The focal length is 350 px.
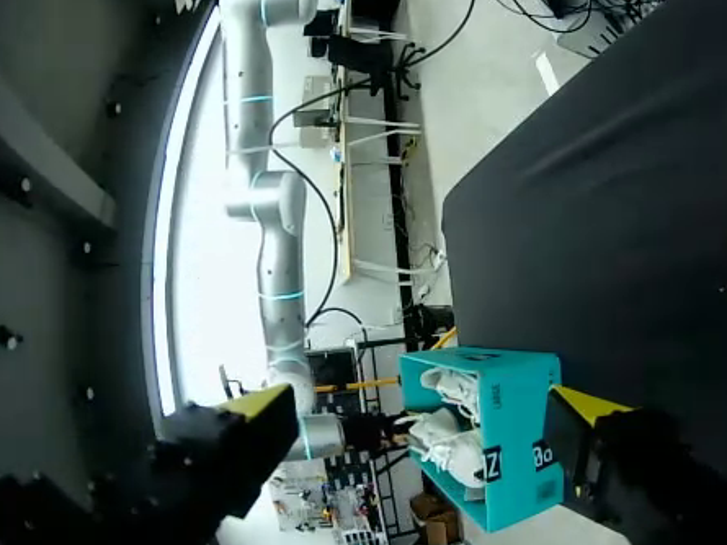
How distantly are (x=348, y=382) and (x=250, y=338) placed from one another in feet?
3.44

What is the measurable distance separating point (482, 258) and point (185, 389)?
3.21 metres

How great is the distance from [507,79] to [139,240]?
3331mm

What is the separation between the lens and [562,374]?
464mm

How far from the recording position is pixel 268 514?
2.88 meters

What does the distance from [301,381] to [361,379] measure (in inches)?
89.50

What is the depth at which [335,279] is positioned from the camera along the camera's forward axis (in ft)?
10.92

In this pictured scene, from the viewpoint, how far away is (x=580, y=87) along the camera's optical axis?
0.38 meters

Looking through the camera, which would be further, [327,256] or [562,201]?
[327,256]

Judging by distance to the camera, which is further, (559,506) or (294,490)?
(294,490)

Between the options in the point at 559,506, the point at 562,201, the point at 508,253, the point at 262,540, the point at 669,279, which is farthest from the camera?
the point at 262,540

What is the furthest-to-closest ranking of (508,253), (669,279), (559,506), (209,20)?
(209,20)
(559,506)
(508,253)
(669,279)

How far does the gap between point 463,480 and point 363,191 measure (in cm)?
344.7

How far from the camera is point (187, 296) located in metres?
3.07

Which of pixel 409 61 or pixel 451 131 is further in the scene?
pixel 409 61

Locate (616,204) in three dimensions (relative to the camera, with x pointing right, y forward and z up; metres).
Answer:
(0.321, 0.348, 0.089)

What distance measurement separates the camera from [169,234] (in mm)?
3110

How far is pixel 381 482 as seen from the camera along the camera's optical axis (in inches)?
121.10

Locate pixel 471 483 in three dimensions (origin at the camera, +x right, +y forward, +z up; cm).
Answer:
(17.0, 48.6, -36.4)

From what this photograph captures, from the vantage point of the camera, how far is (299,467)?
271.4cm

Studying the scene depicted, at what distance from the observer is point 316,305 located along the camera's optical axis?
10.767 feet

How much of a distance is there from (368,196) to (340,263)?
934mm

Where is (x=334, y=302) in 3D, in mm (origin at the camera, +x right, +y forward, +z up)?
(-287, 3320, -290)
